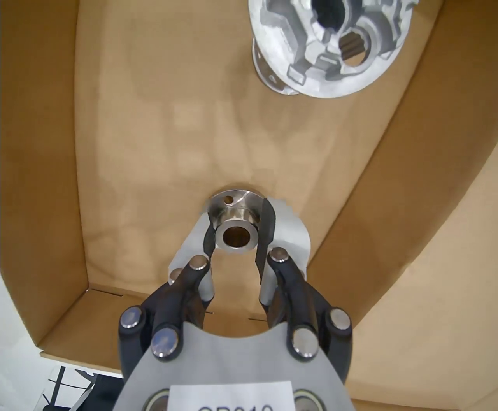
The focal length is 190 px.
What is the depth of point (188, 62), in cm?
11.4
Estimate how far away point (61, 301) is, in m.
0.14
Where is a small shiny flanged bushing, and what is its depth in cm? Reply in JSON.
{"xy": [234, 234], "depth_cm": 13.6}
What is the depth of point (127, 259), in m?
0.17
